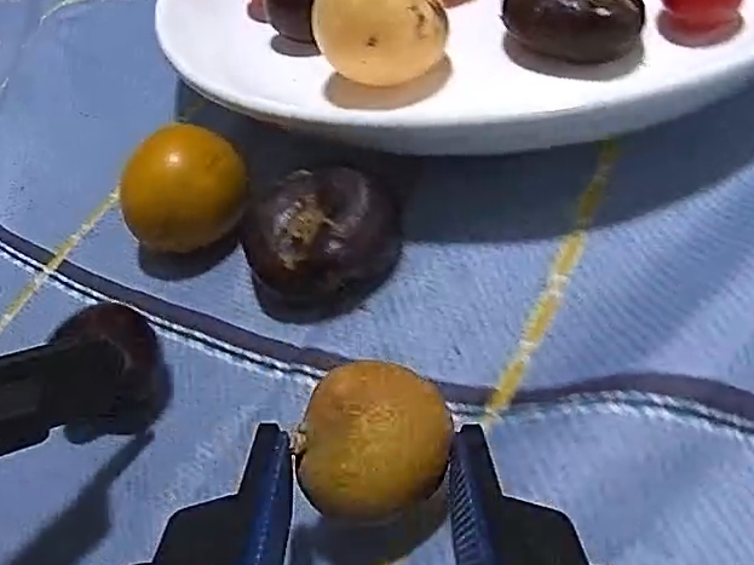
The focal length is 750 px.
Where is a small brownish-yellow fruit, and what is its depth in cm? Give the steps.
Position in the image: (375, 437)
Endpoints: (374, 361), (374, 519)
Apparent size = 519 − 361 = 158 px
True size ≈ 2.8 cm
Distance = focal length × true size ÷ apparent size = 750 × 2.8 ÷ 158 = 13.3 cm
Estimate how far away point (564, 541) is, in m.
0.090
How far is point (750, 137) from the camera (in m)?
0.191
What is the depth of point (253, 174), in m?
0.238
